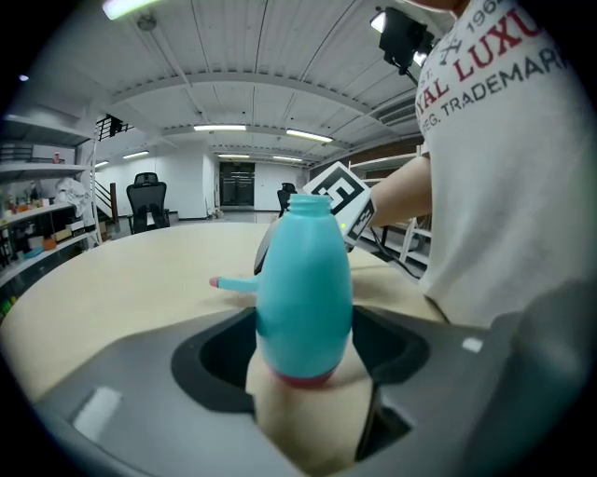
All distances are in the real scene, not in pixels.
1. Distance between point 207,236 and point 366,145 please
15.4 ft.
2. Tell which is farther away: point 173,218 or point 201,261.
Point 173,218.
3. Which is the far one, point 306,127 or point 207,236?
Point 306,127.
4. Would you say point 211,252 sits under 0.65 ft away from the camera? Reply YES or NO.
NO.
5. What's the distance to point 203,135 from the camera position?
10.8 ft.
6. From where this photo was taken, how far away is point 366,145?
11.6 ft.
